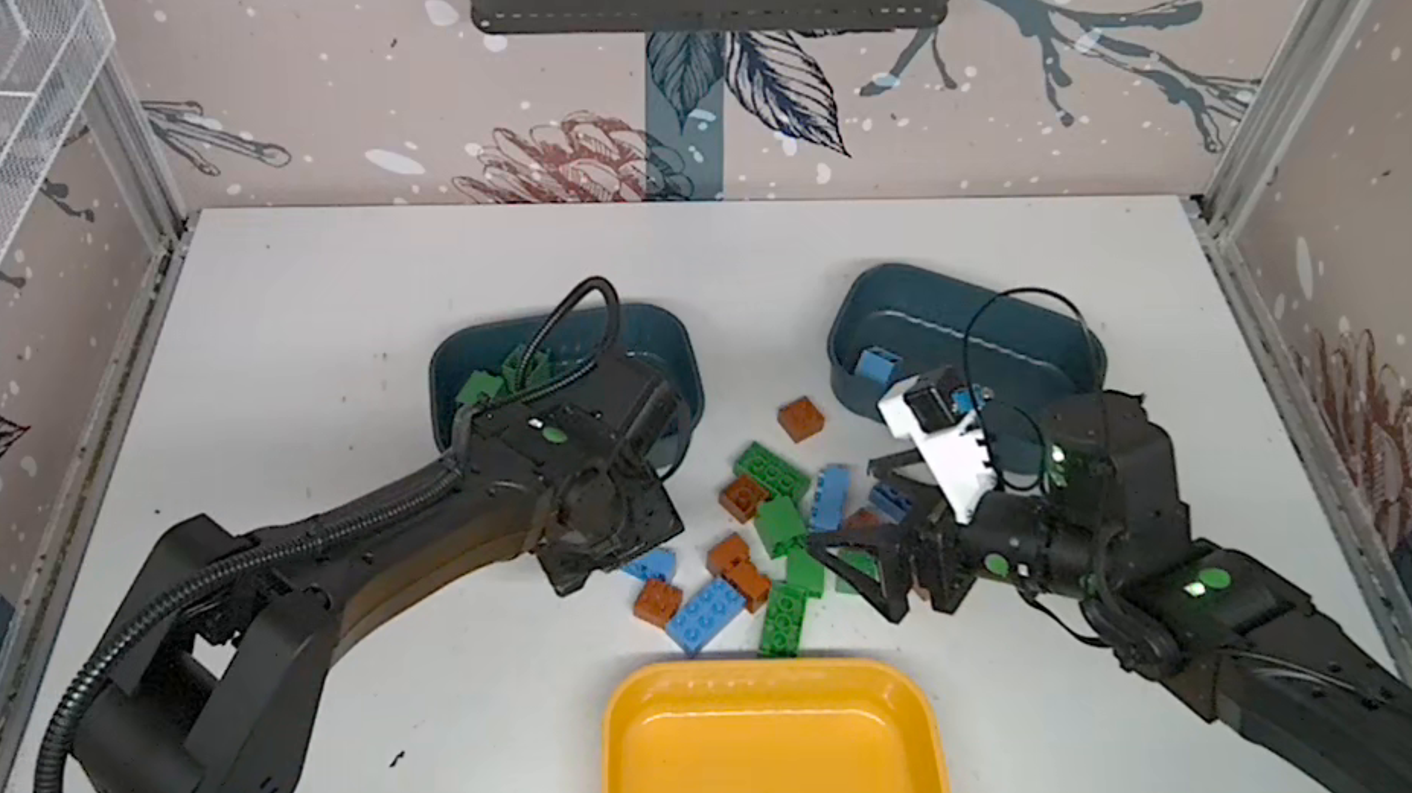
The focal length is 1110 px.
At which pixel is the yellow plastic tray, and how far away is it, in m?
(730, 780), 0.845 m
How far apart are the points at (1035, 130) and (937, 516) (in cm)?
67.8
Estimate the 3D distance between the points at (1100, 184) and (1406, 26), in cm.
32.9
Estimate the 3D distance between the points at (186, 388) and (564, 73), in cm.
50.1
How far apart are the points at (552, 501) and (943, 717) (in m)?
0.437
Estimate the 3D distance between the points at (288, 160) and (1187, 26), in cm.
96.6
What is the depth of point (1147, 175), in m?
1.253
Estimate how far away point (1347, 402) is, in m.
1.071
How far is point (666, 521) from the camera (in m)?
0.817
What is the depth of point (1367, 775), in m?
0.507
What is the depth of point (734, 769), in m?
0.847
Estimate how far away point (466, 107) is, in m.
1.205
